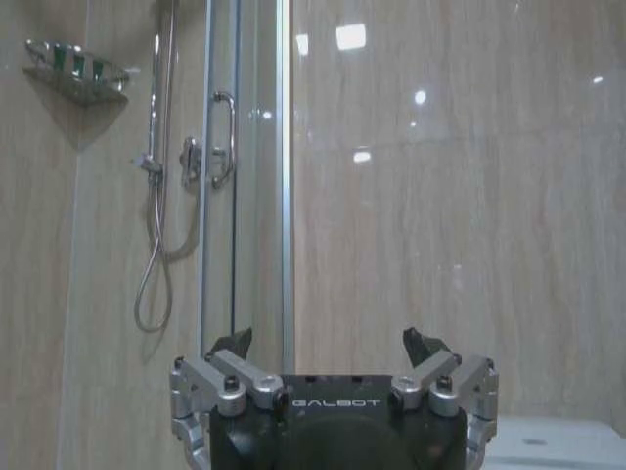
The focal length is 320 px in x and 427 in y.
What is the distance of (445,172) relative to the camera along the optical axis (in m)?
0.99

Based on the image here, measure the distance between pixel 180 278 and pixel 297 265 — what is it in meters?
0.40

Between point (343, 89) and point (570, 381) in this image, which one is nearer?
point (570, 381)

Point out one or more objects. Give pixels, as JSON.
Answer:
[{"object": "shower glass", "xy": [245, 176]}]

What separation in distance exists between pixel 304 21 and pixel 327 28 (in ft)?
0.29

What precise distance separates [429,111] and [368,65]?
24.1 cm

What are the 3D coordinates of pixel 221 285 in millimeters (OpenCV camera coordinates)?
(-181, 72, 623)

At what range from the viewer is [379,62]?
42.43 inches

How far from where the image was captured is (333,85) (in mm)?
1102

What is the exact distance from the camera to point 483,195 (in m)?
0.96

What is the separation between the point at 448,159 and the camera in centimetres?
99.8

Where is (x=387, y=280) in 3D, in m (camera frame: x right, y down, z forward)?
(0.229, 0.102, 0.979)

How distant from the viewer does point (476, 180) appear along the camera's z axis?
97.1 centimetres

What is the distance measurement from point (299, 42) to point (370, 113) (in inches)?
12.88

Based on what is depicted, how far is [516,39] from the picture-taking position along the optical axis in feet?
3.28

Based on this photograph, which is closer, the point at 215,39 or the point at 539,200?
the point at 215,39

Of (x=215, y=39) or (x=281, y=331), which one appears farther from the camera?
(x=281, y=331)

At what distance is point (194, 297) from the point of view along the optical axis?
1057mm
